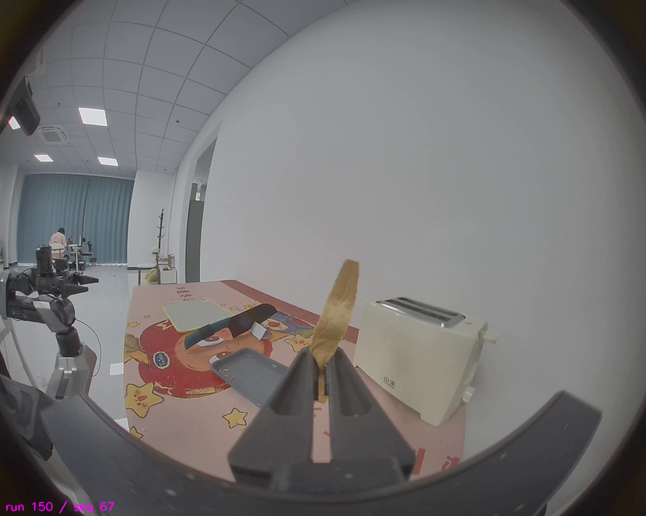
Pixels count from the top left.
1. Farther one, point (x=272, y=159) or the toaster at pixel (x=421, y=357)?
point (x=272, y=159)
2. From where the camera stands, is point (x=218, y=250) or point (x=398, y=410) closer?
point (x=398, y=410)
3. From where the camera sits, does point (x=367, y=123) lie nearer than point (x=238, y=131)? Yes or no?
yes
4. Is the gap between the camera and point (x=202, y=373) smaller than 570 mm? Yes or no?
yes
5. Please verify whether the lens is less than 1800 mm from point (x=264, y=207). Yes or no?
yes
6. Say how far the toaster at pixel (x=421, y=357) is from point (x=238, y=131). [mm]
about 1774 mm
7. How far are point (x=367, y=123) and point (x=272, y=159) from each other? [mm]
about 556 mm
